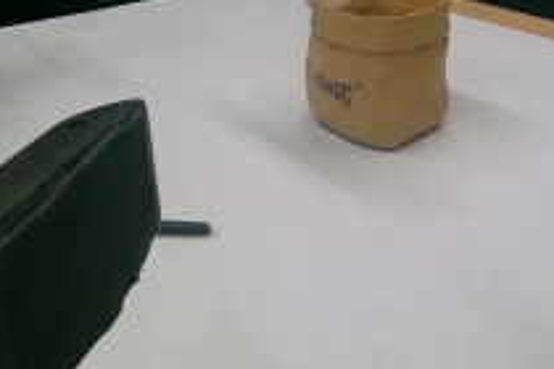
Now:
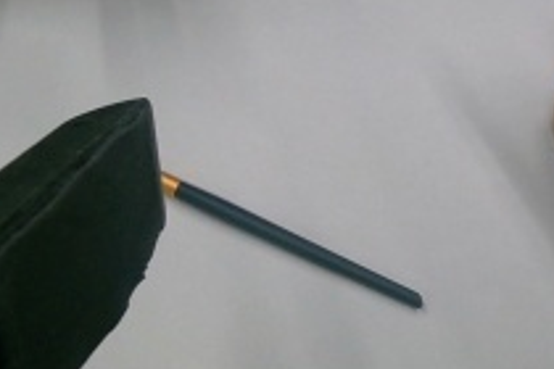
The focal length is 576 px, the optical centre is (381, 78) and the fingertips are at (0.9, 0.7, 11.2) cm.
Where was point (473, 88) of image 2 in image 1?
[245, 110]
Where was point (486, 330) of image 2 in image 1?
[270, 232]
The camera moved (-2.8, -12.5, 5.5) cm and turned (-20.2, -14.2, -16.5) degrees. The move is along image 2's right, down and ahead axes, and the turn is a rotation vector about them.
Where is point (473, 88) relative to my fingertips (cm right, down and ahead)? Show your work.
Same point in image 1: (245, 110)
Lens distortion: small
Without the rotation = (245, 110) rotated by (20.2, 14.2, 16.5) degrees = (413, -116)
Shift in y = -116 - 88 = -204 px
Pixels from centre = -116 - 78 = -194 px
Depth = (focal length * move down - pixels from centre * move ahead) / shift = (576 * (-12.5) - (-194) * 5.5) / (-204) = (-7200 - (-1067)) / (-204) = -6133 / (-204) = 30.1 cm
Right of the camera = (x - centre x) * depth / focal length = (473 - 381) * 30.1 / 576 = 4.8 cm
Down from the camera = (y - centre y) * depth / focal length = (88 - 78) * 30.1 / 576 = 0.5 cm
From the fingertips = (right, down, depth) - fingertips = (4.8, 0.5, 30.1) - (0.9, 0.7, 11.2) = (3.9, -0.2, 18.9) cm
If I closed now, would that point be between the fingertips? no
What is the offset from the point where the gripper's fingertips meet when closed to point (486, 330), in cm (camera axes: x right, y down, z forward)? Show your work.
Same point in image 1: (270, 232)
Lens distortion: small
Without the rotation = (270, 232) rotated by (20.2, 14.2, 16.5) degrees = (406, 10)
Shift in y = 10 - 330 = -320 px
Pixels from centre = 10 - 78 = -68 px
Depth = (focal length * move down - pixels from centre * move ahead) / shift = (576 * (-12.5) - (-68) * 5.5) / (-320) = (-7200 - (-374)) / (-320) = -6826 / (-320) = 21.3 cm
Right of the camera = (x - centre x) * depth / focal length = (486 - 381) * 21.3 / 576 = 3.9 cm
Down from the camera = (y - centre y) * depth / focal length = (330 - 78) * 21.3 / 576 = 9.3 cm
From the fingertips = (right, down, depth) - fingertips = (3.9, 9.3, 21.3) - (0.9, 0.7, 11.2) = (3.0, 8.6, 10.1) cm
If I closed now, would that point be between the fingertips? no
